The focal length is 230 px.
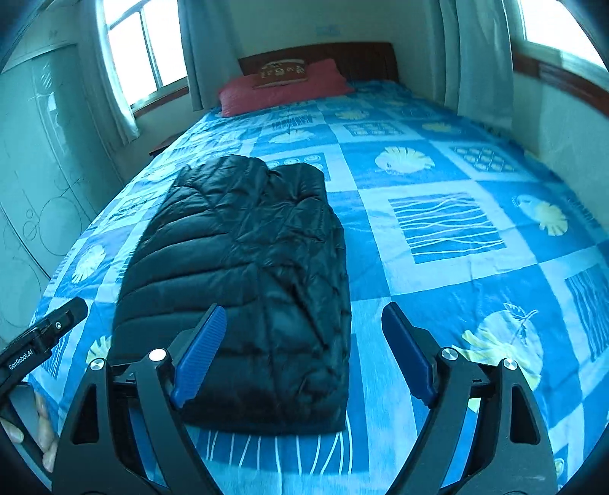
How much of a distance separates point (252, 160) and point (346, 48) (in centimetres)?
171.1

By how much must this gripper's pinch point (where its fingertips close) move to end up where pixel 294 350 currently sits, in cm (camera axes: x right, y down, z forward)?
(-0.8, 3.1, 1.2)

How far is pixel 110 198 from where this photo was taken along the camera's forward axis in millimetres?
1866

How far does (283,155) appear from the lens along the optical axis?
1.883 feet

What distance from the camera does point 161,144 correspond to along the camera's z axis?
1618mm

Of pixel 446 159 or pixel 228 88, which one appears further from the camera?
pixel 228 88

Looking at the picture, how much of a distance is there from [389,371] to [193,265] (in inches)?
8.02

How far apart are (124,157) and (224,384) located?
2741 millimetres

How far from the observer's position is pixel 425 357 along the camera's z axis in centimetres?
7.1

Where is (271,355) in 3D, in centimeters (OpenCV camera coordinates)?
(-2.1, 6.8, 13.2)

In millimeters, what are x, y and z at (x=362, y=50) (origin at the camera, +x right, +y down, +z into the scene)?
(425, -1466, 1256)

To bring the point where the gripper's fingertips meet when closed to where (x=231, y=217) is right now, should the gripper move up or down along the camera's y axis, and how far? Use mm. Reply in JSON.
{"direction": "up", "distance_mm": 64}

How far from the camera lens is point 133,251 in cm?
38.1

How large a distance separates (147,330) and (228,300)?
78 millimetres

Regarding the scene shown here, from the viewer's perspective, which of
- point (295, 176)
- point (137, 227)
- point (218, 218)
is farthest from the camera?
point (137, 227)

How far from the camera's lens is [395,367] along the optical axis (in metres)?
0.19

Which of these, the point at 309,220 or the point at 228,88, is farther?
the point at 228,88

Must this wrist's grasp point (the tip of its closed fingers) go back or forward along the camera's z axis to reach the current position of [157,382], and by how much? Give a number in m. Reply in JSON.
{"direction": "back", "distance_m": 0.074}

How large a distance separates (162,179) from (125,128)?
1688 millimetres

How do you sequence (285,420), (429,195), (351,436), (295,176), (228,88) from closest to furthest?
1. (285,420)
2. (351,436)
3. (295,176)
4. (429,195)
5. (228,88)

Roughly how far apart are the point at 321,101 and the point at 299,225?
114.2cm

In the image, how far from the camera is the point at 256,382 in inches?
4.71

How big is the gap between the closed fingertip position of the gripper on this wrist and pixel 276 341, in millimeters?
32

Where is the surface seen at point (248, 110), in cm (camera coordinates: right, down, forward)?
(-33.9, -80.8, 120.1)

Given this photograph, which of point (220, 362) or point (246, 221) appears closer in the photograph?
point (220, 362)

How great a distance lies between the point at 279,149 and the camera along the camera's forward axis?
0.61m

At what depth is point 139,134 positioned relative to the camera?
1.68 m
